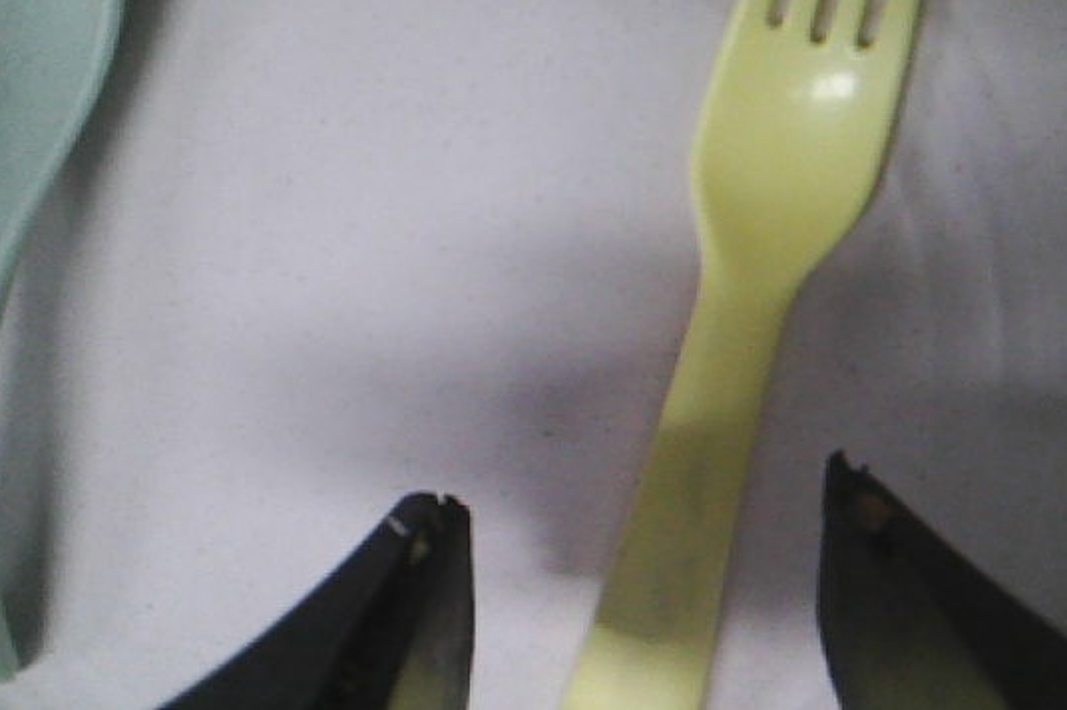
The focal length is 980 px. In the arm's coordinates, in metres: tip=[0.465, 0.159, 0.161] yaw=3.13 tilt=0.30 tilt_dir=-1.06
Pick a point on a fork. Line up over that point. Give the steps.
Fork: pixel (797, 120)
Where the gripper would land: (670, 495)
Error right in the picture ≈ 0.018 m
Error up in the picture ≈ 0.052 m
Picture right, in the arm's axes = (cos(yaw), sin(yaw)) = (cos(3.13), sin(3.13)) = (-1.000, 0.012)
Picture up, in the arm's axes = (-sin(yaw), cos(yaw)) = (-0.012, -1.000)
Move = error right · picture right + error up · picture up = 0.018 · (-1.000, 0.012) + 0.052 · (-0.012, -1.000) = (-0.019, -0.052) m
New position = tip + move = (0.465, 0.159) + (-0.019, -0.052) = (0.446, 0.107) m
Distance to move = √((-0.019)² + (-0.052)²) = 0.055 m
Lined up before moving (within 0.02 m)? 0.055 ≥ 0.02, so no
